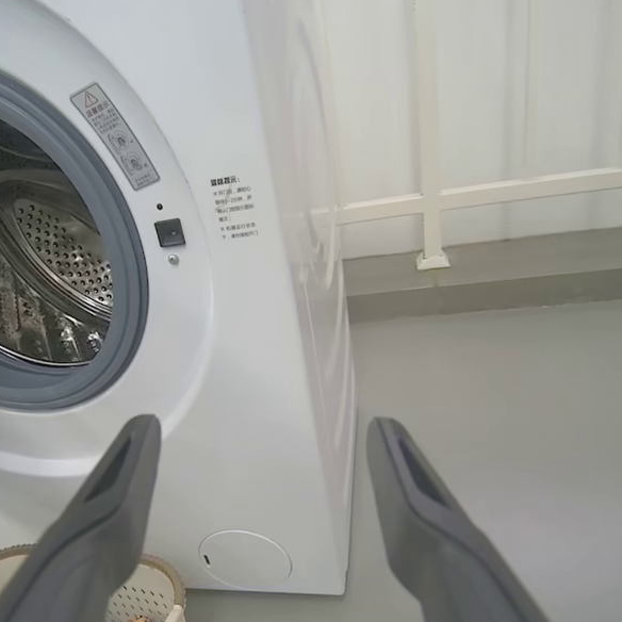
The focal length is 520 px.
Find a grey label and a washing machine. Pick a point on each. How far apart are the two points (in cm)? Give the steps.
Grey label: at (103, 116), depth ≈ 37.6 cm
Washing machine: at (47, 121), depth ≈ 38.4 cm
Gap across the image ≈ 4.4 cm
Depth gap = 38.4 - 37.6 = 0.8 cm
Distance = sqrt(gap across the image^2 + depth gap^2) = sqrt(4.4^2 + 0.8^2) = 4.5 cm
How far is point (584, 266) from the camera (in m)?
1.062
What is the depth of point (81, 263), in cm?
78.6
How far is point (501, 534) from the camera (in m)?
0.628
